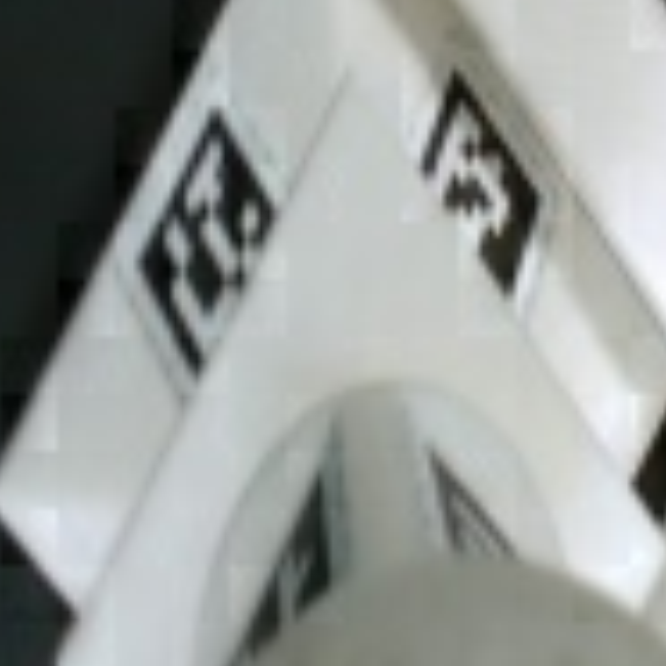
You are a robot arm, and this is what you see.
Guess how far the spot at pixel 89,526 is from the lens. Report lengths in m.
0.189 m

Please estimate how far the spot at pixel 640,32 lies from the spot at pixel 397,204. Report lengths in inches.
2.1 in

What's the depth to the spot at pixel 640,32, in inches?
6.6 in

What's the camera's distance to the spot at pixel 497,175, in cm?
18.6 cm

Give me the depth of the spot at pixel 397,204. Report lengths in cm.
13.8 cm

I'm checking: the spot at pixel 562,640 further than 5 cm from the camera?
yes

